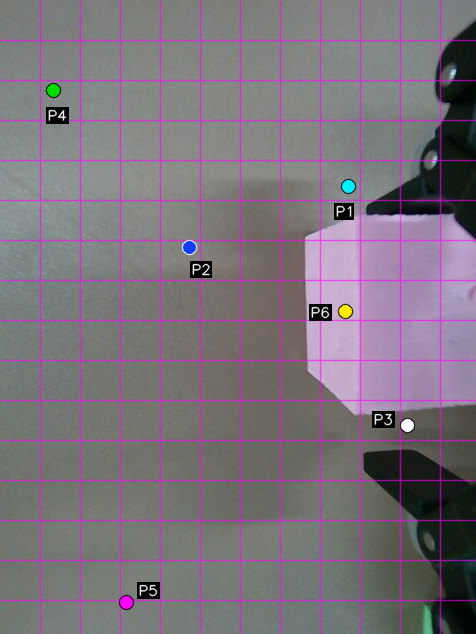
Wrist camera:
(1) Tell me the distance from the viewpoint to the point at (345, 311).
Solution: 129 millimeters
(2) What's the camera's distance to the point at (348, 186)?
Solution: 175 millimeters
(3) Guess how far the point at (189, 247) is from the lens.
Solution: 171 millimeters
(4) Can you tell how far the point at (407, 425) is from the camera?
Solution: 187 millimeters
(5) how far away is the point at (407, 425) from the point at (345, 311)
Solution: 93 millimeters
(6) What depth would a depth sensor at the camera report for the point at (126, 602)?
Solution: 180 millimeters
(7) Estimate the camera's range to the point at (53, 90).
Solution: 161 millimeters
